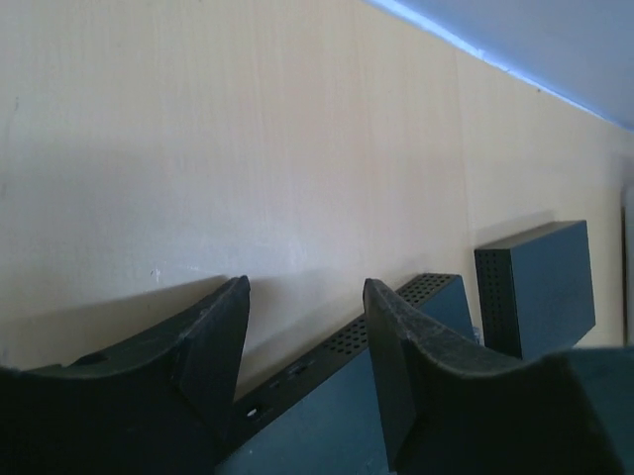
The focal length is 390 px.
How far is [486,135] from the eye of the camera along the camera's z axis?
0.900 ft

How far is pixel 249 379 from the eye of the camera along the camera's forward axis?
149 millimetres

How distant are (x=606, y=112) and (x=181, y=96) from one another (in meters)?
0.521

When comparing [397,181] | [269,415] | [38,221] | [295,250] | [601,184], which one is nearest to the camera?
[38,221]

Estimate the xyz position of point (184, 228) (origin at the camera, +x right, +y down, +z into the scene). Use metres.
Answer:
(-0.047, -0.005, 0.134)

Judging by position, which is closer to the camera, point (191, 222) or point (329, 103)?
point (191, 222)

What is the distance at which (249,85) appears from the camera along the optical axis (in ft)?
0.497

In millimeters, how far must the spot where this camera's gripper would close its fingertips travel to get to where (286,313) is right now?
19

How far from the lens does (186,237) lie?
135 mm

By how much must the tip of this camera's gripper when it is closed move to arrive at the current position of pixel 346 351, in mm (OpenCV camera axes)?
(17, 28, 9)

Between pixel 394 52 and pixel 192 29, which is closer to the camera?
pixel 192 29

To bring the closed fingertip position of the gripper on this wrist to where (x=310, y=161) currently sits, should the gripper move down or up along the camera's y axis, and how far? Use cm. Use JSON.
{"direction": "up", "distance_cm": 5.2}

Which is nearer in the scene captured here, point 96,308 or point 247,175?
point 96,308

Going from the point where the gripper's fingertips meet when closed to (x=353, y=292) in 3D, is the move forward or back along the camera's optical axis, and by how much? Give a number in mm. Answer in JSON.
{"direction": "forward", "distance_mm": 36}

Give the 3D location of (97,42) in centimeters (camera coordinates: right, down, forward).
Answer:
(-6.8, -6.2, 11.8)

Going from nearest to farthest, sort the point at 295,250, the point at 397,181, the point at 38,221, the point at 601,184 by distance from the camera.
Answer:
1. the point at 38,221
2. the point at 295,250
3. the point at 397,181
4. the point at 601,184

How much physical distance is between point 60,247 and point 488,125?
0.271 m

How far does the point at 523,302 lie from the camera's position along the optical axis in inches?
9.98

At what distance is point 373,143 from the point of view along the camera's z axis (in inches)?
7.77

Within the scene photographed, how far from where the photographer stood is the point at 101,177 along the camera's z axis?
0.118 metres

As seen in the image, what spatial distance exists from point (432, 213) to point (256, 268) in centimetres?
12.3

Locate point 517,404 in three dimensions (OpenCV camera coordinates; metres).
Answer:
(0.022, 0.018, 0.042)

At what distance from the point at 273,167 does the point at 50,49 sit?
0.262 feet

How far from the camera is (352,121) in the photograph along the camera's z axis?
18.8 centimetres

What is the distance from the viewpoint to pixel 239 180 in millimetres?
148

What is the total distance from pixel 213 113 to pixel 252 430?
112 mm
